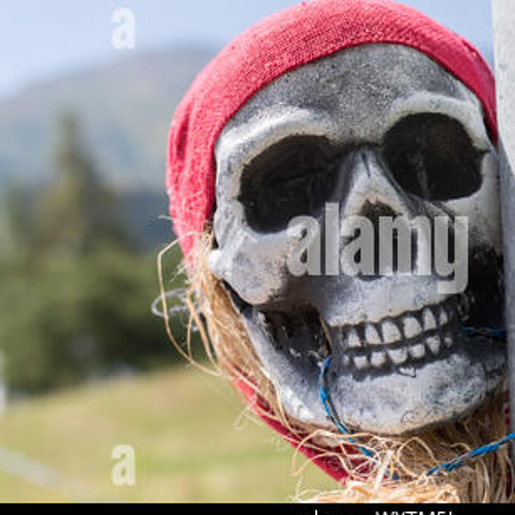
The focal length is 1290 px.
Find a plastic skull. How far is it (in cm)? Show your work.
Location: (371, 178)
Edges: (338, 54), (395, 433)
Size in the image = sqrt((395 - 338)^2 + (433 - 54)^2) = 383 px
True size ≈ 19.1 cm
Depth = focal length * true size / size in the image = 1290 * 19.1 / 383 = 64.3 cm
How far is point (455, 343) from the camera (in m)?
0.628
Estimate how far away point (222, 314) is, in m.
0.697
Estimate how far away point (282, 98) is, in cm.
64.3
